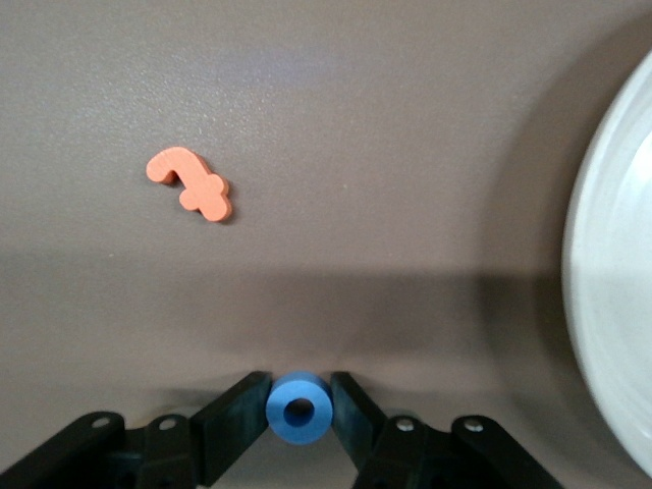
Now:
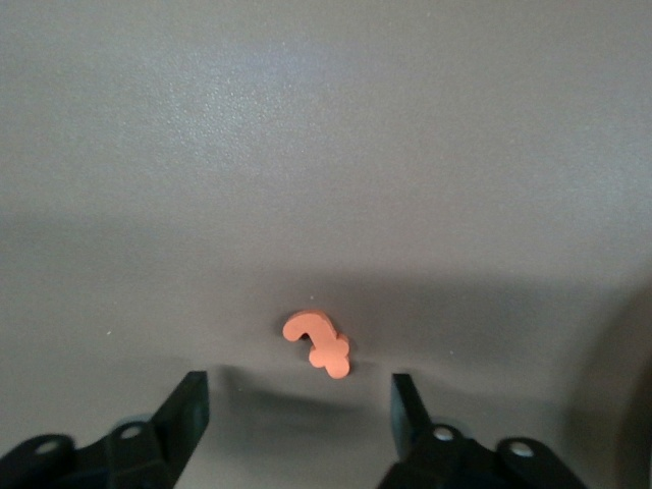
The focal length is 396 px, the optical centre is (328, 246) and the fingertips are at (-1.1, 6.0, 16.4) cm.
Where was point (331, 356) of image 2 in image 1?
[204, 194]
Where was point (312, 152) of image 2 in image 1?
out of view
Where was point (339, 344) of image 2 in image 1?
[212, 180]
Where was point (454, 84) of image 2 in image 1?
out of view
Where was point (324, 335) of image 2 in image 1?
[193, 171]
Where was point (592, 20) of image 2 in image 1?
out of view
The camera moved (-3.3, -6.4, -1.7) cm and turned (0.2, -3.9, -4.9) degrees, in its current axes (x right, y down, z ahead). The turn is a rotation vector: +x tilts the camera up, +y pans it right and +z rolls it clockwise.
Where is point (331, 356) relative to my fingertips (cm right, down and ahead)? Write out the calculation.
Same point in image 1: (204, 194)
Lens distortion: small
Without the rotation = (204, 194) rotated by (-0.2, 3.9, 4.9) degrees = (238, 187)
Shift in y = 187 − 356 = -169 px
Pixels from centre = 187 − 246 = -59 px
Depth = (focal length × move down − pixels from centre × move ahead) / shift = (396 × (-6.4) − (-59) × (-1.7)) / (-169) = (-2534.4 − 100.3) / (-169) = -2634.7 / (-169) = 15.6 cm
Right of the camera = (x − centre x) × depth / focal length = (331 − 328) × 15.6 / 396 = 0.1 cm
Down from the camera = (y − centre y) × depth / focal length = (356 − 246) × 15.6 / 396 = 4.3 cm
From the fingertips = (right, down, depth) − fingertips = (0.1, 4.3, 15.6) − (-1.1, 6.0, 16.4) = (1.2, -1.7, -0.8) cm
Between the fingers? maybe
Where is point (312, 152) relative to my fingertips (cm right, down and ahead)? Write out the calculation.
Same point in image 1: out of view, so can't triangulate
Depth ≈ 15.7 cm
Right of the camera = (x − centre x) × depth / focal length = (312 − 328) × 15.7 / 396 = -0.6 cm
Down from the camera = (y − centre y) × depth / focal length = (152 − 246) × 15.7 / 396 = -3.7 cm
From the fingertips = (right, down, depth) − fingertips = (-0.6, -3.7, 15.7) − (-1.1, 6.0, 16.4) = (0.5, -9.7, -0.7) cm
Between the fingers? no
